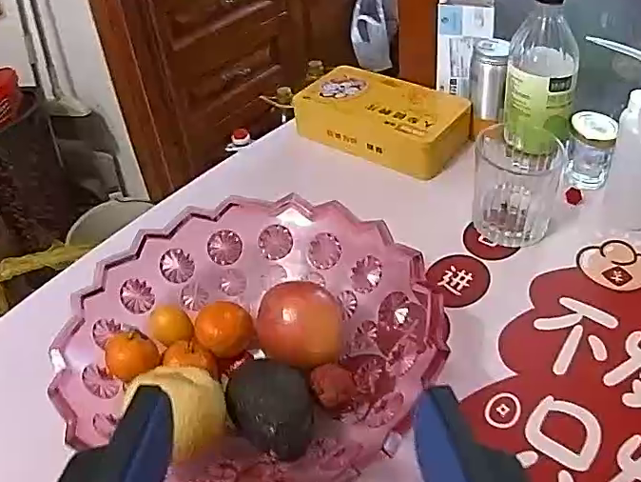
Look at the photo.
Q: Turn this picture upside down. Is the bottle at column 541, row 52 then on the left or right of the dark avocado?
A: Left
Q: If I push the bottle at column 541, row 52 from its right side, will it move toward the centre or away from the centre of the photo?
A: Toward the centre
